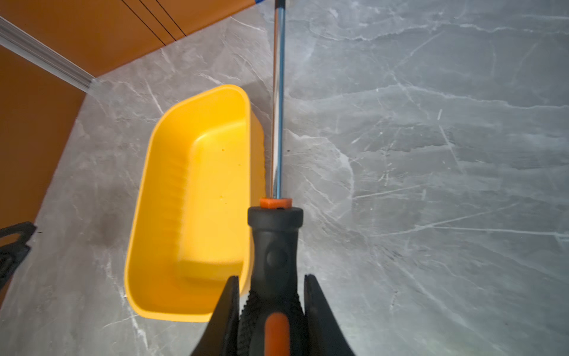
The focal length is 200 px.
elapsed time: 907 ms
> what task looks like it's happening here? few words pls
Moving a screwdriver near a bin
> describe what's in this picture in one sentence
A gripper holds a screwdriver with a dark grey and orange handle over a grey marbled surface, next to an empty yellow bin.
> Can you measure the bin located at (166, 200) to the screwdriver located at (273, 256)? Reply in plain English.
26.5 centimetres or so.
> Which is nearer to us in this shot, the bin located at (166, 200) or point (365, 253)? Reply in plain English.
Point (365, 253) sits closer.
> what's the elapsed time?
The elapsed time is 907 ms.
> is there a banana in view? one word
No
